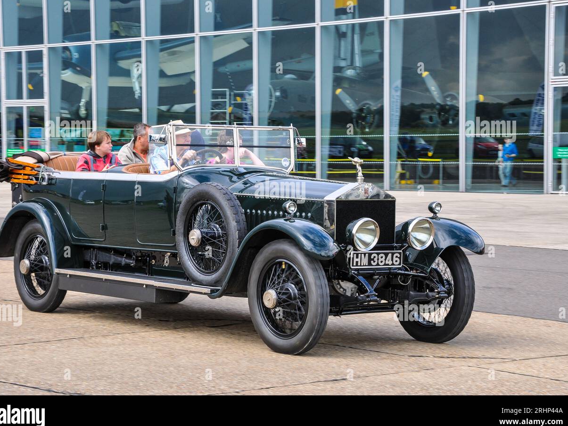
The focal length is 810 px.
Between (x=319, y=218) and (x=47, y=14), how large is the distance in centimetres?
2536

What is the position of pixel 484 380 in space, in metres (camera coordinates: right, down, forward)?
(1.18, 0.99, 4.79)

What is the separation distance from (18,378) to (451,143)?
18217mm

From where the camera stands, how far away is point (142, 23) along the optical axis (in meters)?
26.6

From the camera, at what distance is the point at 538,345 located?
5872mm

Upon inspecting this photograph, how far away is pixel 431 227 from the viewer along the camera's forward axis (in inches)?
232

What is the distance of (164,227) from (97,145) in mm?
1771

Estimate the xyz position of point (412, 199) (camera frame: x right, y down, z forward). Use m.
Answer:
(3.06, -0.32, 19.39)

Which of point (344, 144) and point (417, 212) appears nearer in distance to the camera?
point (417, 212)

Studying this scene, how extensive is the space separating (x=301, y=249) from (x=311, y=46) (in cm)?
1917

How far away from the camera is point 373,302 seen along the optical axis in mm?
5632

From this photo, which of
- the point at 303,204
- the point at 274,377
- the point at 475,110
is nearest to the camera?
the point at 274,377

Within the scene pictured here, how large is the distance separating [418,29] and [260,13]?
16.7ft

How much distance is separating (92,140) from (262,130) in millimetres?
1735

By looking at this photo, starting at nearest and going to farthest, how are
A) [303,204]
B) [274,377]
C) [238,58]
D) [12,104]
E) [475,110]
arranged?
[274,377] → [303,204] → [475,110] → [238,58] → [12,104]

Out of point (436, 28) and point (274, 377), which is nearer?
point (274, 377)

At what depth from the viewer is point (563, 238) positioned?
12.2 meters

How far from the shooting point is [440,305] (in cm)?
603

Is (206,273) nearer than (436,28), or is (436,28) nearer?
(206,273)

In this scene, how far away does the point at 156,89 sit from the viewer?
26.6m

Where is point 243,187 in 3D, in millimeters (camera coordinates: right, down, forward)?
(-311, -193, 6225)

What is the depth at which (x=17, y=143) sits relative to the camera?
29.6 metres

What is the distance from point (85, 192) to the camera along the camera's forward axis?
7.20 m
